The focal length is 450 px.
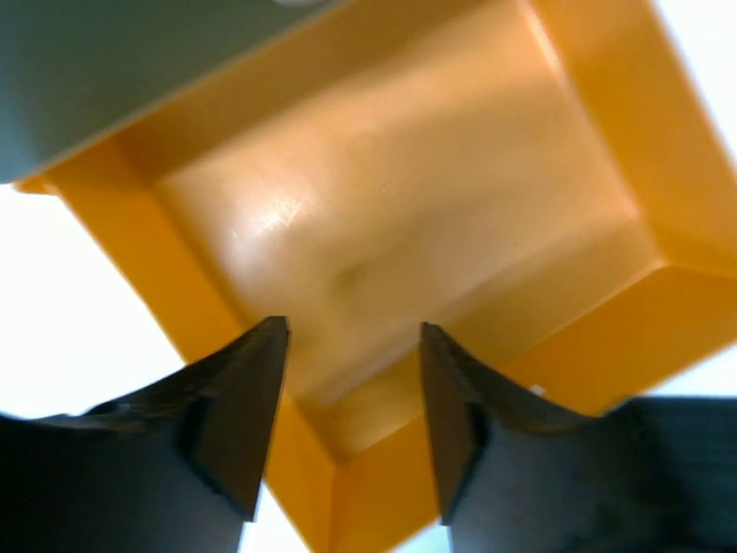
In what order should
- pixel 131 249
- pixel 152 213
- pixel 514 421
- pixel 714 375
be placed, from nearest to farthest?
pixel 514 421, pixel 131 249, pixel 152 213, pixel 714 375

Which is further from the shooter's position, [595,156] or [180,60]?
[595,156]

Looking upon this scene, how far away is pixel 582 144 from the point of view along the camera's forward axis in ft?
0.644

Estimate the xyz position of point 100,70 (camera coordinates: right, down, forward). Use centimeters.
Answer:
(-5.6, -4.4, 9.4)

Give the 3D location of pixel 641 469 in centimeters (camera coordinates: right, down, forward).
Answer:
(2.2, 1.5, 3.6)

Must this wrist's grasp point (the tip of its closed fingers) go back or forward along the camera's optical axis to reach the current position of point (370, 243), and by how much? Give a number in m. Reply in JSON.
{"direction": "forward", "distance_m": 0.048}

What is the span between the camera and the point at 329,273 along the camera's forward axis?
198mm

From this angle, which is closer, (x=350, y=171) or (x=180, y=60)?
(x=180, y=60)

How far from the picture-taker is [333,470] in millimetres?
205

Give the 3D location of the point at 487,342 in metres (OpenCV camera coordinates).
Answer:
(0.054, 0.028, 0.204)

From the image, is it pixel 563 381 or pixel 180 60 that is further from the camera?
pixel 563 381

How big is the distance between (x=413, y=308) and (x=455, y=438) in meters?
0.111

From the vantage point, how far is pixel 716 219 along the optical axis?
0.526ft

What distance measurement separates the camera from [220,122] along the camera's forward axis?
0.189m

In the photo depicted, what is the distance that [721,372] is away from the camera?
211 millimetres

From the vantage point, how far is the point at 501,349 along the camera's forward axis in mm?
205

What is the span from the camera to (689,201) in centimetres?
16.8

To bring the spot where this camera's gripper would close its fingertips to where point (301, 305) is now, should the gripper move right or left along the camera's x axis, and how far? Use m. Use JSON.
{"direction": "left", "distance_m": 0.024}

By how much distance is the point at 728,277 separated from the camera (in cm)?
16.8

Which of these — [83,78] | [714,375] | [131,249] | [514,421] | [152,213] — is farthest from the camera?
[714,375]

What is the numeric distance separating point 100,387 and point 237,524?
0.132 meters

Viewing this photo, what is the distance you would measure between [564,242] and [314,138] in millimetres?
119

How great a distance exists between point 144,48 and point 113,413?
0.074 m

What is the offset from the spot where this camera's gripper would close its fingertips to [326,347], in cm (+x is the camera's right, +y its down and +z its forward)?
(-1.3, 1.3, 5.2)

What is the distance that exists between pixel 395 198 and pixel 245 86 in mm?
78

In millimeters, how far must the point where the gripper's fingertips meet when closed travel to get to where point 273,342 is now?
26

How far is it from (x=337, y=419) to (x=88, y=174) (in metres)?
0.139
